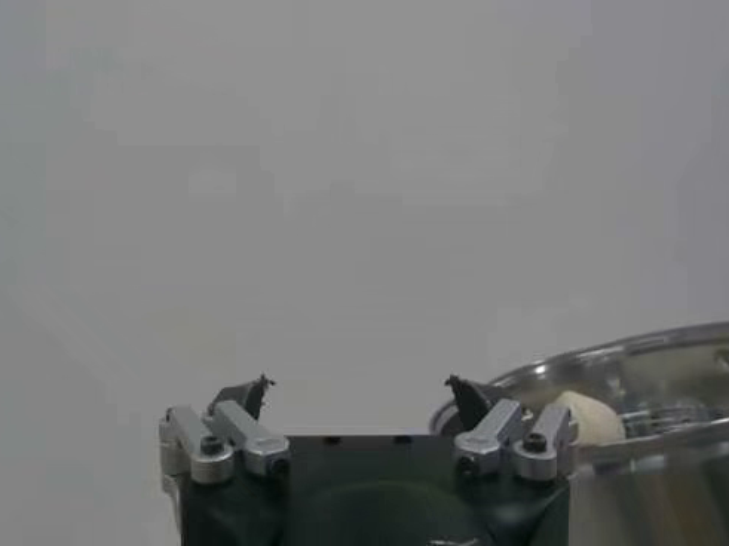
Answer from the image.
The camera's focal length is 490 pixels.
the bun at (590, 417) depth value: 0.45 m
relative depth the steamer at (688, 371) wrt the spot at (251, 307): -0.16 m
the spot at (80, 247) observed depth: 0.60 m
